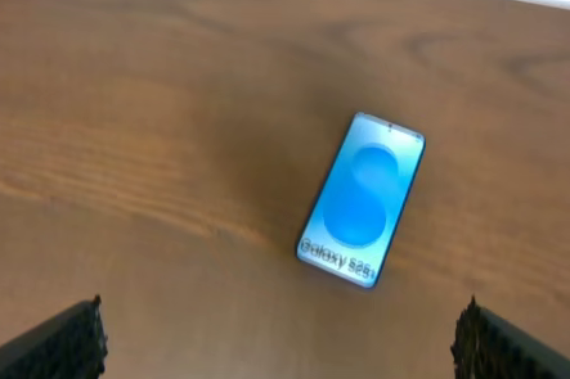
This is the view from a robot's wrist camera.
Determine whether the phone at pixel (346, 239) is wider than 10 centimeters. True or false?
false

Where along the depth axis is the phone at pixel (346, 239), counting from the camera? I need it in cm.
36.6

